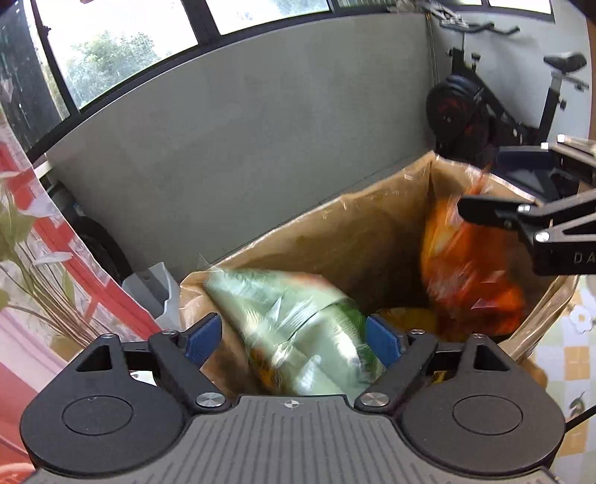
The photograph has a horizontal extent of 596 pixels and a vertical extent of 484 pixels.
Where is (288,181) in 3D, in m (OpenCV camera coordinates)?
(-0.023, -0.372, 1.443)

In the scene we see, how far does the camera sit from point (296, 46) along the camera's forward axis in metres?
1.08

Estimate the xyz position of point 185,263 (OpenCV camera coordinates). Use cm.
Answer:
(-56.4, 6.2, 139.6)

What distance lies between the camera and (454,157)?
1.49 metres

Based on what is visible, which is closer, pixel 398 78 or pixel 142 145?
pixel 142 145

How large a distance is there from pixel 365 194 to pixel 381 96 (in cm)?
149.1

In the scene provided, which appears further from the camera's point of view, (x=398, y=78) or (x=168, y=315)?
(x=398, y=78)

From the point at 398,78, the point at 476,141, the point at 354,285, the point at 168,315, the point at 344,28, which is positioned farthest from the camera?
the point at 398,78

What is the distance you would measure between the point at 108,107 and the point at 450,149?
187.5 centimetres

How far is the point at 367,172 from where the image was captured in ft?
5.40

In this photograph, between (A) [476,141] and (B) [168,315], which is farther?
(A) [476,141]

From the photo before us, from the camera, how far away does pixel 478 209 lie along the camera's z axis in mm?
133

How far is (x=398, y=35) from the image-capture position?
3.956ft

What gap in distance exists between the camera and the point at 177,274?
54.86 inches

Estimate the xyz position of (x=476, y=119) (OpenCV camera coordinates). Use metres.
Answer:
(1.015, -0.728, 1.165)

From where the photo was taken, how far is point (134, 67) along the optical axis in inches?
36.92

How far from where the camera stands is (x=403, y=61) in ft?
4.29

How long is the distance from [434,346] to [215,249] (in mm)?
1431

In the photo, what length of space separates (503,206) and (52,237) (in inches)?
27.08

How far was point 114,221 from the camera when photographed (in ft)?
3.66

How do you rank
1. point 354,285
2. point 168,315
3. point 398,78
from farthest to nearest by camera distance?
1. point 398,78
2. point 168,315
3. point 354,285

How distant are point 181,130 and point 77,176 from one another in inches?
20.91

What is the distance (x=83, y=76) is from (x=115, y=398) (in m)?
1.49
